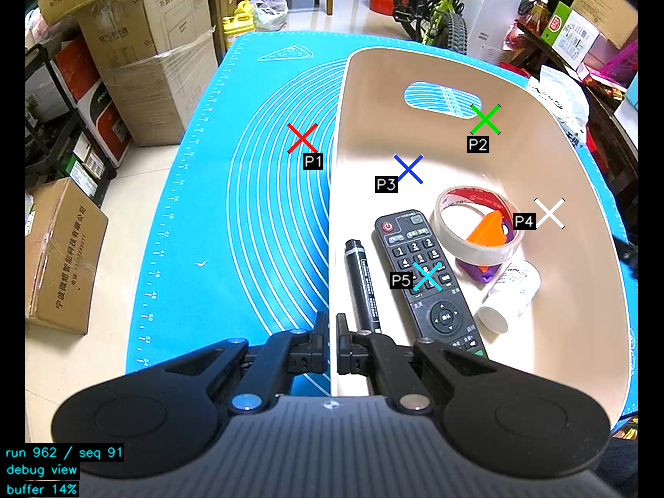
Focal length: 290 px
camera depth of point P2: 240 mm
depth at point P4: 205 mm
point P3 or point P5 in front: Point P5
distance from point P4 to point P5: 135 mm
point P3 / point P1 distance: 117 mm
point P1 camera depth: 290 mm
